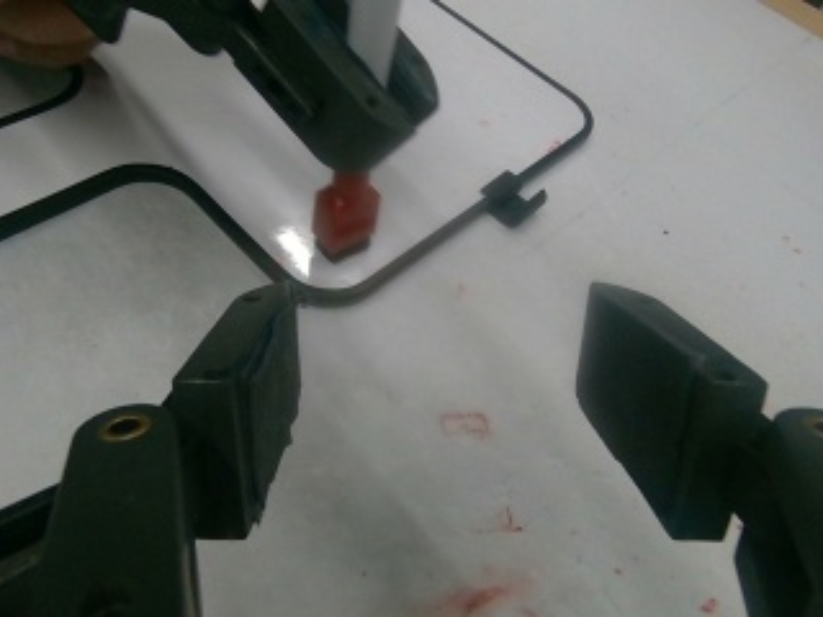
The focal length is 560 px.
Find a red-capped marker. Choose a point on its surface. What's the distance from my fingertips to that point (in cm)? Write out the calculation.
Where the fingertips would meet: at (439, 340), depth ≈ 11.2 cm
Red-capped marker: at (348, 199), depth ≈ 15.3 cm
Ahead = object depth − fingertip depth = 15.3 − 11.2 = 4.1 cm
Right of the fingertips ≈ -2.2 cm
Down from the fingertips ≈ -3.6 cm
Total distance = √(ahead² + right² + down²) = √(4.1² + (-2.2)² + (-3.6)²) = 5.9 cm
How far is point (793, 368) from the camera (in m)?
0.188
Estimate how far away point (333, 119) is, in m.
0.120
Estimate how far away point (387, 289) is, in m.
0.175
